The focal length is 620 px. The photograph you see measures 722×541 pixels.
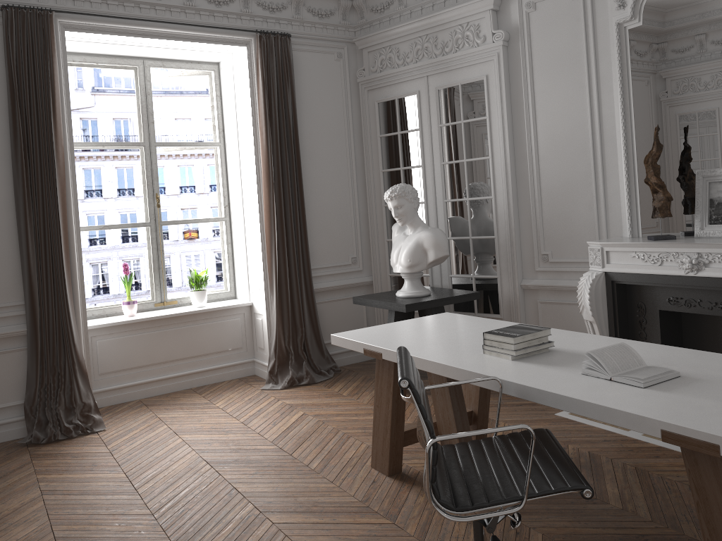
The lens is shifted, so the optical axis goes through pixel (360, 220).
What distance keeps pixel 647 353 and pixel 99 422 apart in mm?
3790

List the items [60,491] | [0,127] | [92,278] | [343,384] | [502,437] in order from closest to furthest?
[502,437], [60,491], [0,127], [343,384], [92,278]

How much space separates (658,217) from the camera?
4034 mm

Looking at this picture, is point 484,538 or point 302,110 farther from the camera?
point 302,110

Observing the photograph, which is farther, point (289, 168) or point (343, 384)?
point (289, 168)

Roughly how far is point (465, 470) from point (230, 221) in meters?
4.34

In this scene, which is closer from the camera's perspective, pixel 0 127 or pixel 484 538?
pixel 484 538

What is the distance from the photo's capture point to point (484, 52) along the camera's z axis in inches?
202

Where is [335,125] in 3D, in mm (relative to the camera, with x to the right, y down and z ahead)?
(-242, -920, 6034)

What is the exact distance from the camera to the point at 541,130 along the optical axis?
494cm

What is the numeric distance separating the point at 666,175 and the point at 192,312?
3958 mm

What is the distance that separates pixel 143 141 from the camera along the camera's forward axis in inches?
224

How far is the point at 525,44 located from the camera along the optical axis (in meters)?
4.99

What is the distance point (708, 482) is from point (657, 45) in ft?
10.4

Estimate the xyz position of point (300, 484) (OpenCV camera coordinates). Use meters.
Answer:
(-0.33, 1.44, 3.39)

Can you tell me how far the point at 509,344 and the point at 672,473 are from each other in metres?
1.27

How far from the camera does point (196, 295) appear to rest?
5.68 meters

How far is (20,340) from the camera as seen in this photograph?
4.56 meters

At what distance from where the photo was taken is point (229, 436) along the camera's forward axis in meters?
4.24

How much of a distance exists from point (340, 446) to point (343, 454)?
5.6 inches

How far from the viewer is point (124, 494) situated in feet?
11.3

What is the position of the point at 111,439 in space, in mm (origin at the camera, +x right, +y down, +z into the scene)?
(-1746, 1533, 4353)

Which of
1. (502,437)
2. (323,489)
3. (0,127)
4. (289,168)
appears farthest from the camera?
(289,168)
